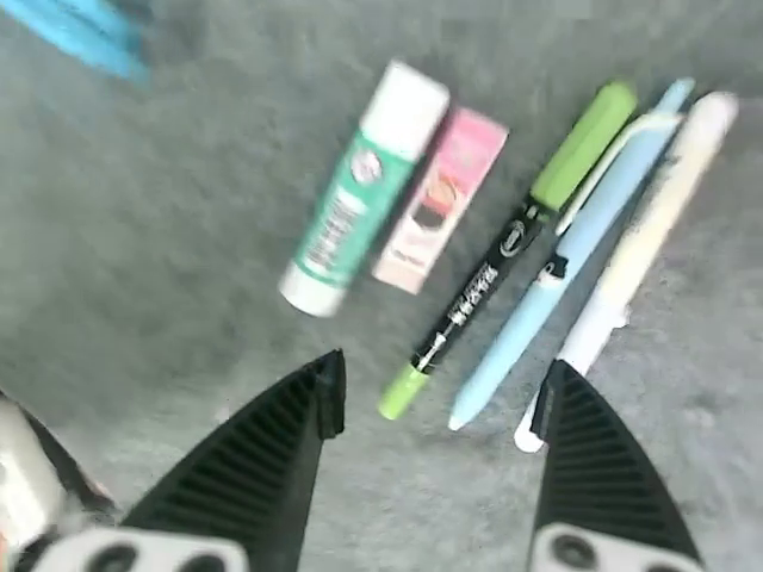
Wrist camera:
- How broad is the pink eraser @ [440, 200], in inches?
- 0.6 inches
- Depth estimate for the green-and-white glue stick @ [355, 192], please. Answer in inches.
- 6.3 inches
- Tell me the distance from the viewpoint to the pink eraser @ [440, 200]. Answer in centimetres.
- 16.5 centimetres
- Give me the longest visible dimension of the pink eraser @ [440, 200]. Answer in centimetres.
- 5.9 centimetres
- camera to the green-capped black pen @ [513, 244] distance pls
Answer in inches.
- 7.1 inches
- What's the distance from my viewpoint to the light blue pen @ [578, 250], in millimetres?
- 183 millimetres
